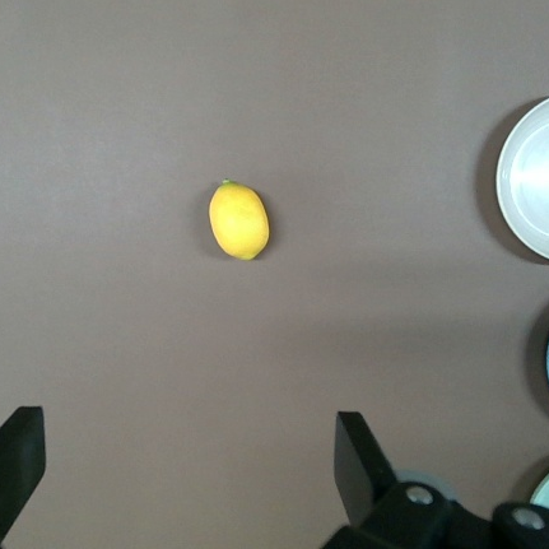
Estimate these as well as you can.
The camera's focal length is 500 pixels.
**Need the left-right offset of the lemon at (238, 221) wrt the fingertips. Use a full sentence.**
To be in line with the lemon at (238, 221), the fingertips should slide 2.8 cm to the right.

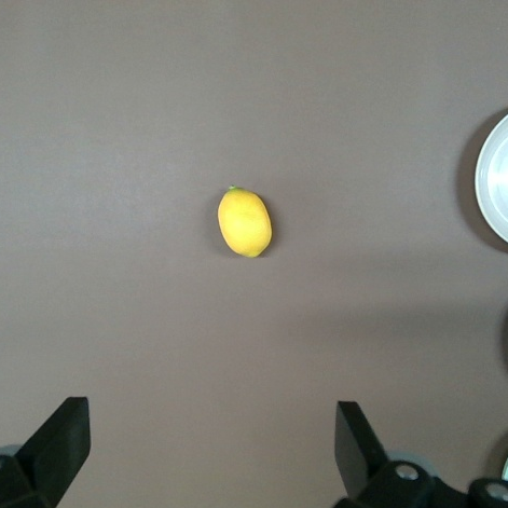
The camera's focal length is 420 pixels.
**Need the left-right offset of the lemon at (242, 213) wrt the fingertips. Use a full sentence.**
To be in line with the lemon at (242, 213), the fingertips should slide 1.3 cm to the right.

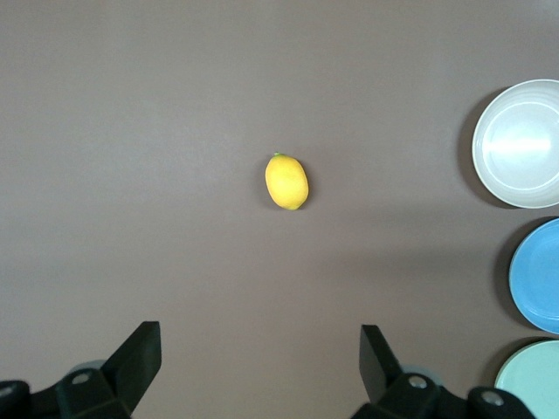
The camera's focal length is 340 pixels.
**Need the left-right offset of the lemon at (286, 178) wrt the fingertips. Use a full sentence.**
To be in line with the lemon at (286, 178), the fingertips should slide 1.5 cm to the right.

